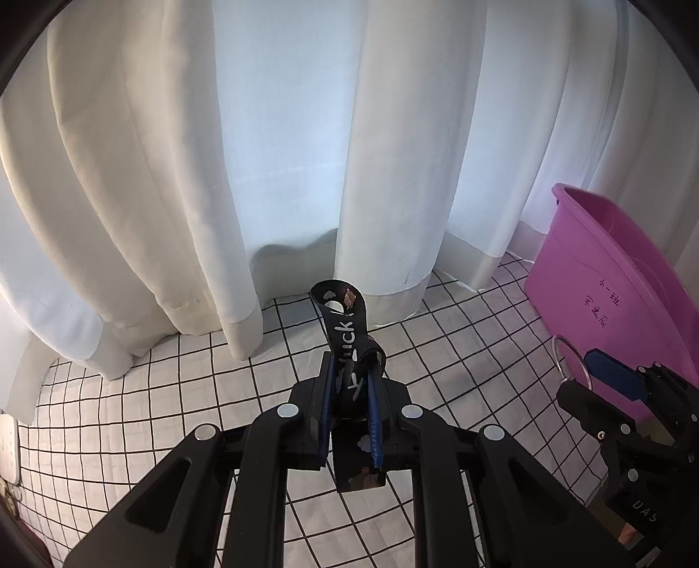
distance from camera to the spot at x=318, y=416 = 73 millimeters
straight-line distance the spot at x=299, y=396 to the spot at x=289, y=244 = 232 millimeters
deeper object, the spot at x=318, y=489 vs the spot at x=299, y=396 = The spot at x=318, y=489
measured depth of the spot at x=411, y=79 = 124 millimeters
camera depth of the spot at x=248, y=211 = 242 millimeters
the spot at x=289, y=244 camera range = 292 millimeters
